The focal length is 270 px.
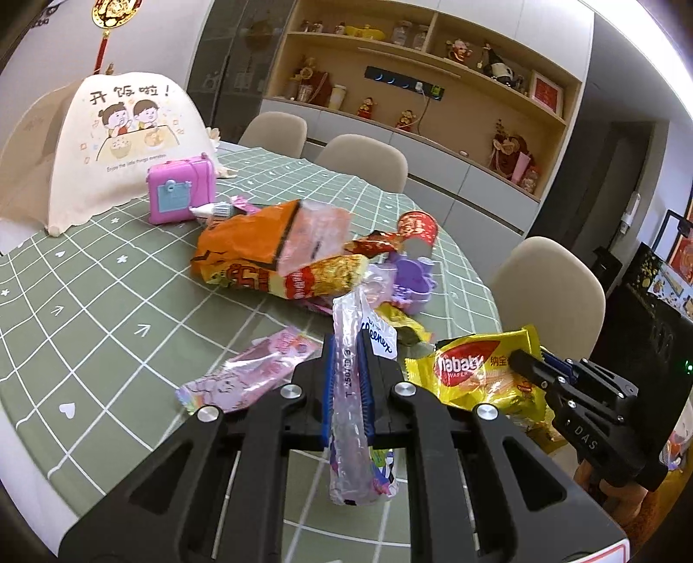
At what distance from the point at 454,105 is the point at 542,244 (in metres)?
1.090

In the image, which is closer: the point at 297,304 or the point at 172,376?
the point at 172,376

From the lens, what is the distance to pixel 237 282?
220 millimetres

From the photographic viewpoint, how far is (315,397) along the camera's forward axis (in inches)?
3.04

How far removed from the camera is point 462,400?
15.8 centimetres

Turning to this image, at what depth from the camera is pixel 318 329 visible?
235mm

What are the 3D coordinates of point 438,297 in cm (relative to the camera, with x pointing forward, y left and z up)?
(34.0, -12.6, -2.9)

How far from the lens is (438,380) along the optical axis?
0.172 m

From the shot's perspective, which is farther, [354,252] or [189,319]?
[354,252]

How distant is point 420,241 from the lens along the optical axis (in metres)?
0.366

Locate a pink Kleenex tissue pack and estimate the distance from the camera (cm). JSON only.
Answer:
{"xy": [353, 390], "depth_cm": 10.1}

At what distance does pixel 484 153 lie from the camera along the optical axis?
4.132 feet

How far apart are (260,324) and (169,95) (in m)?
0.481

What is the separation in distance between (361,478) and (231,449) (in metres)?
0.051

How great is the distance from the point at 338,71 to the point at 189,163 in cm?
156.8

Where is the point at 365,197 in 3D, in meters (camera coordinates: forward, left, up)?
(0.619, -0.050, 0.189)

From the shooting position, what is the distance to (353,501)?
7.6 cm

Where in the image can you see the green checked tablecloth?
(108,303)
